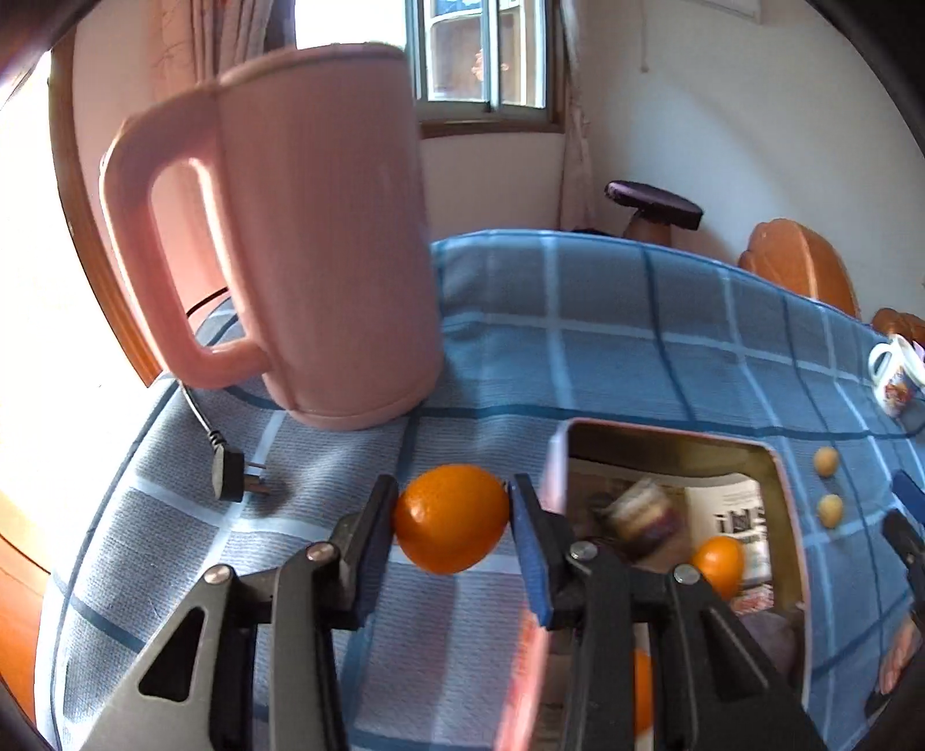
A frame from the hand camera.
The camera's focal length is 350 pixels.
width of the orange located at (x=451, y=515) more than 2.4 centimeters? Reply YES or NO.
YES
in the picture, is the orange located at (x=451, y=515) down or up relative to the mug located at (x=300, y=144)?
down
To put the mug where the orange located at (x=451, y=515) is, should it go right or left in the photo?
right
